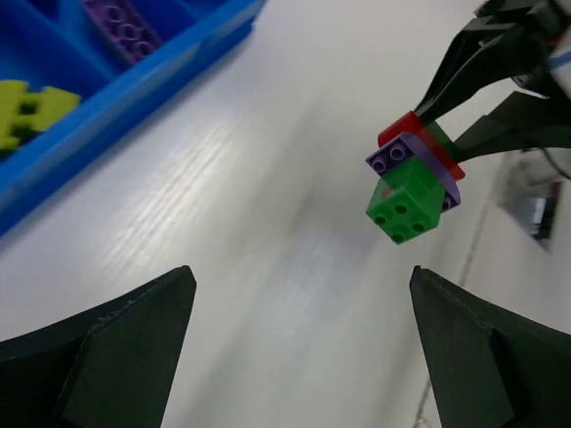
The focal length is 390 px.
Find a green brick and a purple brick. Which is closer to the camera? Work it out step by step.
Green brick: pixel (407, 199), depth ≈ 22.4 cm
Purple brick: pixel (112, 13), depth ≈ 28.7 cm
Compare the depths: 22.4 < 28.7
Closer to the camera: green brick
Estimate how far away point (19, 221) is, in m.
0.251
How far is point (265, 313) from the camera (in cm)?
32.7
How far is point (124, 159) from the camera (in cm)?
29.4
